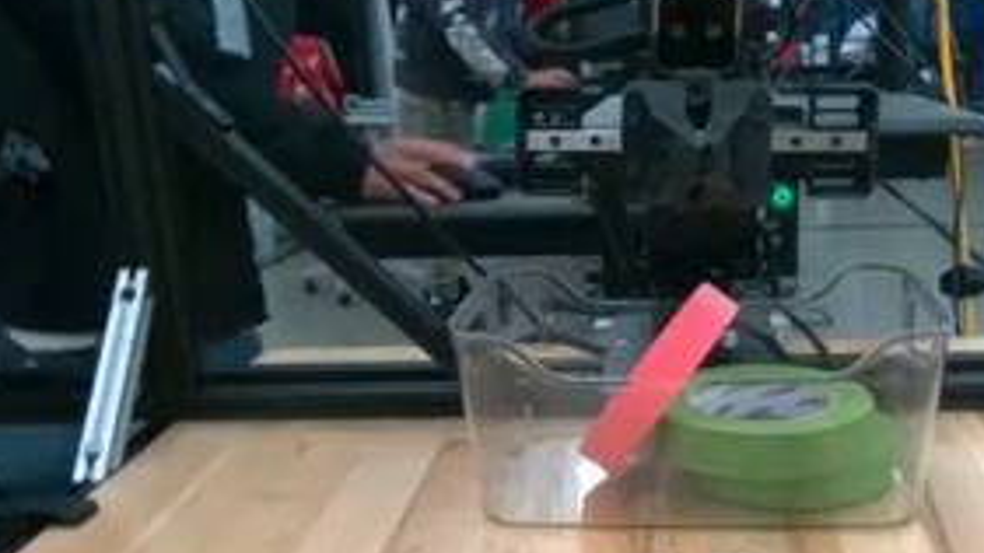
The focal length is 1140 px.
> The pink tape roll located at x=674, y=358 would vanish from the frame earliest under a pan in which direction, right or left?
left
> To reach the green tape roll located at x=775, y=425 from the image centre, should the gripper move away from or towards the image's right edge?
towards
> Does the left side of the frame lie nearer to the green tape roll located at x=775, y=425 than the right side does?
no
